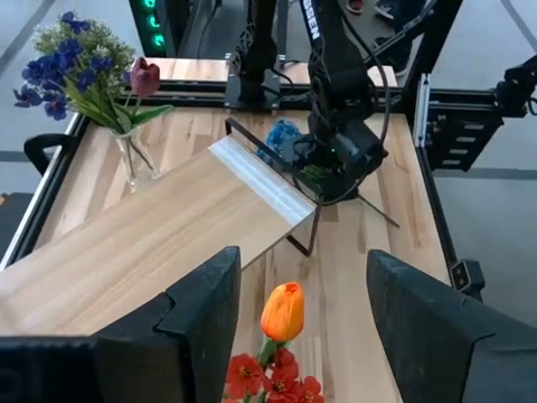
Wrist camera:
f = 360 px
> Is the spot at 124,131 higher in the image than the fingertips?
yes
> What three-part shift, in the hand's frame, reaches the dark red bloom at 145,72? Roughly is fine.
left 7 inches; up 2 inches; forward 14 inches
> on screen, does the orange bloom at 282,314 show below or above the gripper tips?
below
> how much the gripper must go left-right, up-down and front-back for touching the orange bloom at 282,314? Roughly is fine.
left 0 inches; down 4 inches; forward 5 inches
